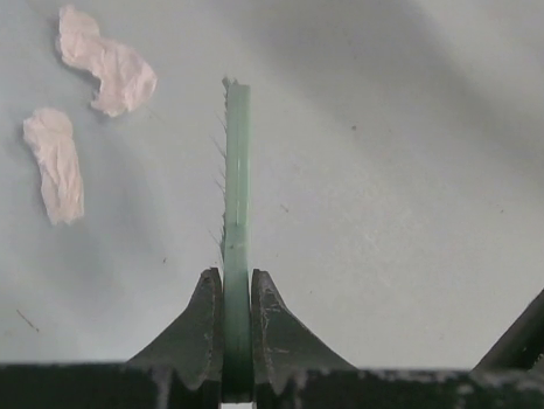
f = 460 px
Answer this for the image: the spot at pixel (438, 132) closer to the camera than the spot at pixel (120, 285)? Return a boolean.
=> False
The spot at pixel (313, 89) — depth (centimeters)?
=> 44.1 cm
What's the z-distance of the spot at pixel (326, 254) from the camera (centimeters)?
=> 42.5 cm
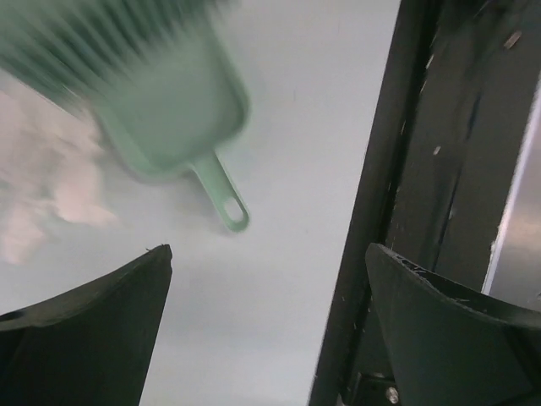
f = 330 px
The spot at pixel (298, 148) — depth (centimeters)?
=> 35.1 cm
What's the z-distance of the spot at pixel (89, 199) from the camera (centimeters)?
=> 35.2 cm
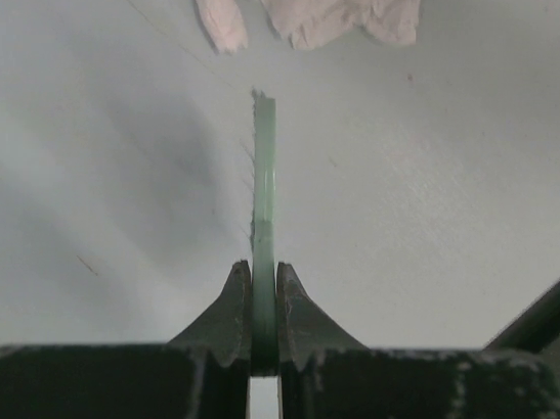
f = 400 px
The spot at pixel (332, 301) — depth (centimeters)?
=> 37.4 cm
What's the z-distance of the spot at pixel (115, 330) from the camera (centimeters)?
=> 35.5 cm
